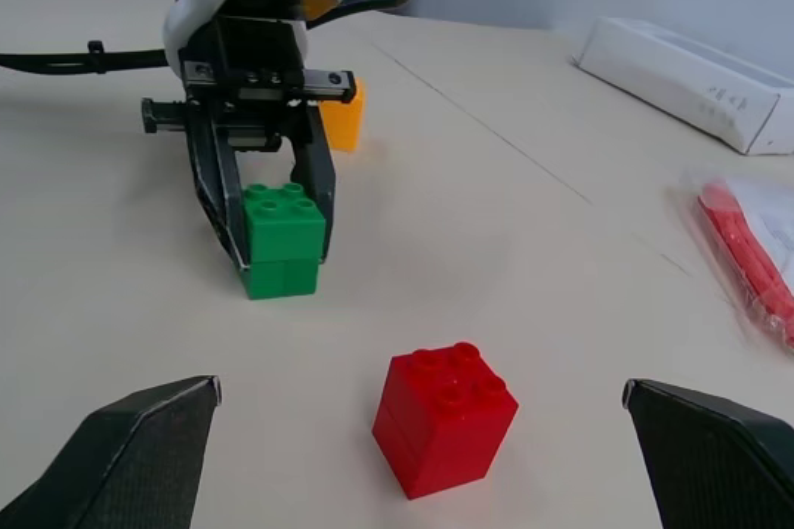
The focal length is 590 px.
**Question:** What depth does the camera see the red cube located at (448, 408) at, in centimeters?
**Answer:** Maybe 17.2cm.

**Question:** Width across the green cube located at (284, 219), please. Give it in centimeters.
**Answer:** 3.0cm wide.

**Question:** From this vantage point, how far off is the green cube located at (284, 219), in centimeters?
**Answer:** It's roughly 23.0cm from the lens.

